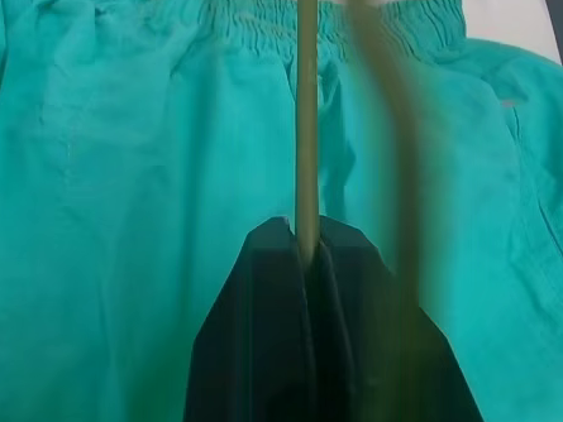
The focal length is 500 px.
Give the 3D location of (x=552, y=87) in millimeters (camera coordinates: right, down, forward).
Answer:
(109, -50, 204)

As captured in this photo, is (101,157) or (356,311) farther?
(101,157)

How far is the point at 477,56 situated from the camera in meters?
0.21

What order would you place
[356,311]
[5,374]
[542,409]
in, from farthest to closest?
[542,409] → [5,374] → [356,311]

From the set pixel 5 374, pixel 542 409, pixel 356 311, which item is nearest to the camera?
pixel 356 311

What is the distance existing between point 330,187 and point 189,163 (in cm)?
4.8

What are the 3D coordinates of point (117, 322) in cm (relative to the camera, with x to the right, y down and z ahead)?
(-4.6, 3.1, 13.7)

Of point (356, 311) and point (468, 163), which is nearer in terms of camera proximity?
point (356, 311)

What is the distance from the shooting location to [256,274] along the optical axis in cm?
7.4

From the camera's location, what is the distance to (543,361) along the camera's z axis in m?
0.17

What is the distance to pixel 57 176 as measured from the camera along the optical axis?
0.15 metres

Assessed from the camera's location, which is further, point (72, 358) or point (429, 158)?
point (429, 158)

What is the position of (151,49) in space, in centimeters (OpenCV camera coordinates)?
(-4.5, -5.6, 16.8)

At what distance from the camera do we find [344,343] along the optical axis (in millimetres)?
66

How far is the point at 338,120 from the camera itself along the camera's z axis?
17.3 cm

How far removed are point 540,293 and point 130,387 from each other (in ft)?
0.47

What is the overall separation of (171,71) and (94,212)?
57 millimetres

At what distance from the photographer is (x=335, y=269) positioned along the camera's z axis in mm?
75

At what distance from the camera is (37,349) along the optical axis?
0.13m

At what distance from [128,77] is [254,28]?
0.210 feet

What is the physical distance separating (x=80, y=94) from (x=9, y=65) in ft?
0.09

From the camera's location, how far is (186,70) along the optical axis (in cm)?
17.2
